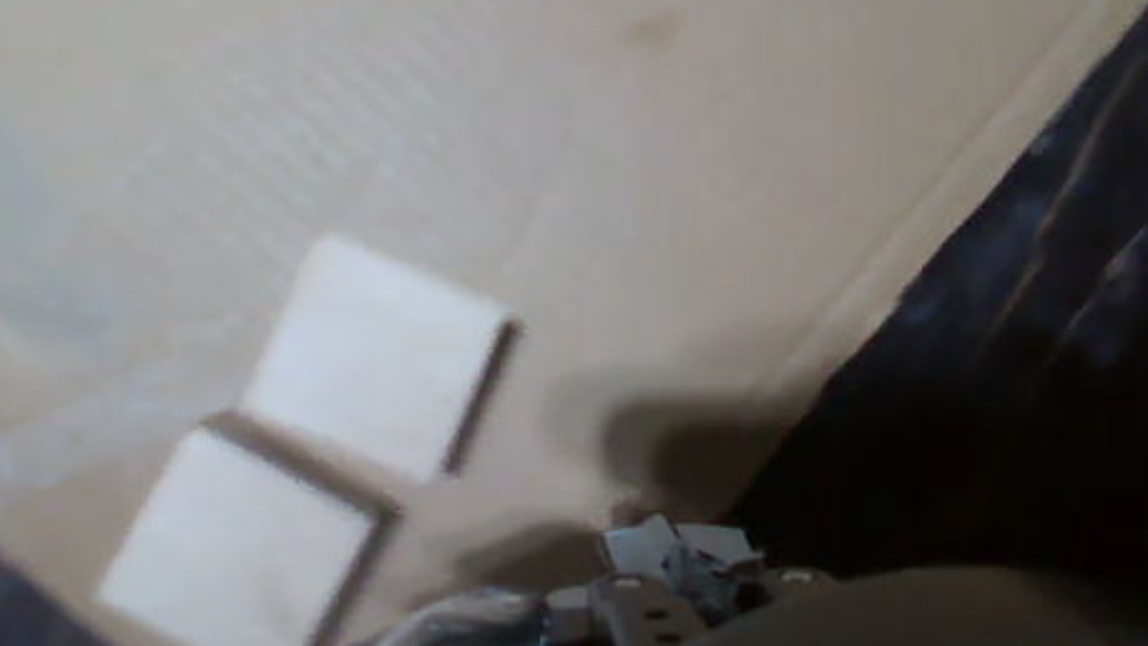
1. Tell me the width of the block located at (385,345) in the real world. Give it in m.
0.05
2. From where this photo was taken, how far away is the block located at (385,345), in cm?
28
